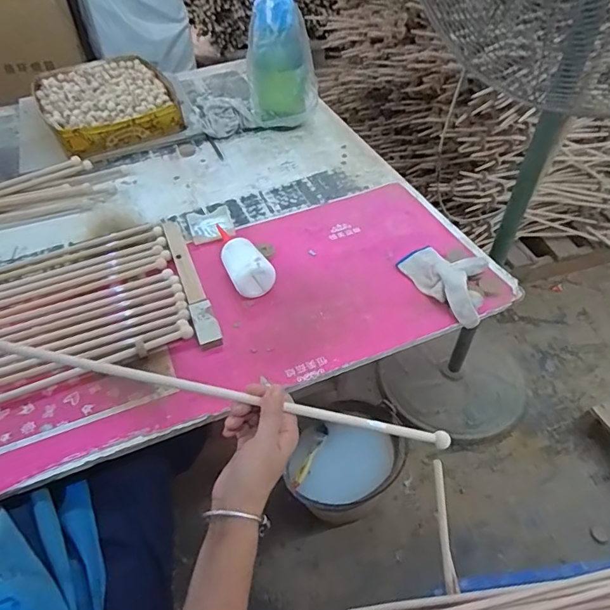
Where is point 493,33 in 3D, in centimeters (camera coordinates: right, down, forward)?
(44.5, -64.1, 111.8)

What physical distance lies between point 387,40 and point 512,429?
1202 mm

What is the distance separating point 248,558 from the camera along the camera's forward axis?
0.434 meters

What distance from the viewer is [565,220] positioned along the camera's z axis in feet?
5.349

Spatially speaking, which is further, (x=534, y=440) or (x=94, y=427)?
(x=534, y=440)

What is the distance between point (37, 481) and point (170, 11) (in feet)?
7.835

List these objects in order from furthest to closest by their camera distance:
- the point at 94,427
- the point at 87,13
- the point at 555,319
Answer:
the point at 87,13 > the point at 555,319 > the point at 94,427

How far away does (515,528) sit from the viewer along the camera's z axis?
109.2 centimetres

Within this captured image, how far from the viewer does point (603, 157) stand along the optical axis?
59.68 inches

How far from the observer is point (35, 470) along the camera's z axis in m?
0.546

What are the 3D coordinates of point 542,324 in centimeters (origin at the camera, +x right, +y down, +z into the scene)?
(74.4, 6.3, 148.1)

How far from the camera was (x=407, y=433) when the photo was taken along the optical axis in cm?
50.7

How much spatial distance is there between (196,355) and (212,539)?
26.7cm

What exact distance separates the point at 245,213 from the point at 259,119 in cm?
31.0

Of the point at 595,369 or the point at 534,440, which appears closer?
the point at 534,440

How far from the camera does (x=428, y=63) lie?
1305mm

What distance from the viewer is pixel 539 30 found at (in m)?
1.045

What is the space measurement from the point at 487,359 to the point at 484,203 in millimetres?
456

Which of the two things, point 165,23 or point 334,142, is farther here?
point 165,23

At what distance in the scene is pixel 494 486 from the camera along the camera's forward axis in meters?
1.160

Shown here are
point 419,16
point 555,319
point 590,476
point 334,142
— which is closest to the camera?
point 334,142

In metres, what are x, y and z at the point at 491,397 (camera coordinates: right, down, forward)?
(0.514, 0.256, 1.301)

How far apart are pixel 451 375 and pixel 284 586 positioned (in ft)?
2.221
